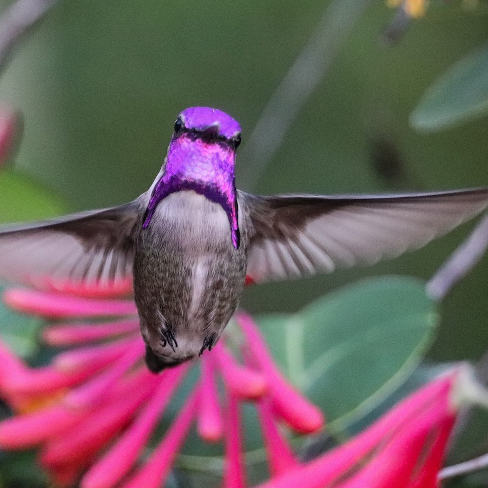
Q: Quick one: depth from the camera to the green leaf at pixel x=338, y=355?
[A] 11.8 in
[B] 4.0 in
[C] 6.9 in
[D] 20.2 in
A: [A] 11.8 in
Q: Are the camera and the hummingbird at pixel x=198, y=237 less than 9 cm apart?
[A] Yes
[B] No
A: [B] No
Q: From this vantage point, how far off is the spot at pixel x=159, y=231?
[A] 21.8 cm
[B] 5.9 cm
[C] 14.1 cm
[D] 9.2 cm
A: [A] 21.8 cm
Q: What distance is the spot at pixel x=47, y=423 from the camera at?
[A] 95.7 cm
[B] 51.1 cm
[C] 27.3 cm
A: [C] 27.3 cm
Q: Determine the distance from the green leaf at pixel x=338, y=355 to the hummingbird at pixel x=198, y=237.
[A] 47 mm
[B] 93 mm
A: [B] 93 mm
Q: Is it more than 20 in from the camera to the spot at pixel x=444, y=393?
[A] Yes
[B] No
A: [B] No
